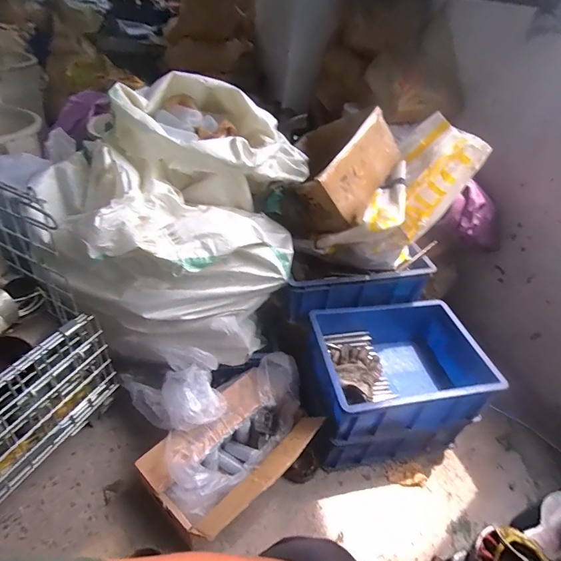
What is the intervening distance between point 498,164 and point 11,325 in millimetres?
1375

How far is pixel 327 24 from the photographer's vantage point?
1.506 meters

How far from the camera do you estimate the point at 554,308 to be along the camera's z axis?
3.570 feet

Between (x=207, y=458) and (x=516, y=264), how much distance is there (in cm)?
107.2

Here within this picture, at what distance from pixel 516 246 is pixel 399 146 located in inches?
20.54

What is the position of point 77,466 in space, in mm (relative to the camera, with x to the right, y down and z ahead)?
(-480, 439, 890)

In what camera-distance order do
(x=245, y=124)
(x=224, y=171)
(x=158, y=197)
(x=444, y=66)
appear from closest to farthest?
(x=158, y=197)
(x=224, y=171)
(x=245, y=124)
(x=444, y=66)

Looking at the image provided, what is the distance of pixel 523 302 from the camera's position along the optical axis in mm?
1171

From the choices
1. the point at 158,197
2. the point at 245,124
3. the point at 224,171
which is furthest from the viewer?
the point at 245,124

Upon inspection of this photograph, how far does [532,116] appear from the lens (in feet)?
3.576

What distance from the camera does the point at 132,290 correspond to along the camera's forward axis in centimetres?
80.3

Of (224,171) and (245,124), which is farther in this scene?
(245,124)

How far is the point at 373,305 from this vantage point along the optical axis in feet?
3.261

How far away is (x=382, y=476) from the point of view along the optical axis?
3.088 feet

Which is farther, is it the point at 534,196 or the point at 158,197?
the point at 534,196

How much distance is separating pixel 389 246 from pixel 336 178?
0.715 feet

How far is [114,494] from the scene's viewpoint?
86.2 centimetres

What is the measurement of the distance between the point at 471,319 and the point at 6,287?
4.321 feet

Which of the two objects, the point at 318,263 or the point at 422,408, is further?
the point at 318,263

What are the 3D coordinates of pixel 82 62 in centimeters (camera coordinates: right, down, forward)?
(-106.2, -116.9, 201.4)

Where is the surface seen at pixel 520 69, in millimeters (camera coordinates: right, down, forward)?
(712, -627, 1117)

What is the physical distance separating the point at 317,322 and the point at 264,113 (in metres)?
0.543

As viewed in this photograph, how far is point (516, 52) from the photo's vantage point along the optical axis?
112.6 centimetres
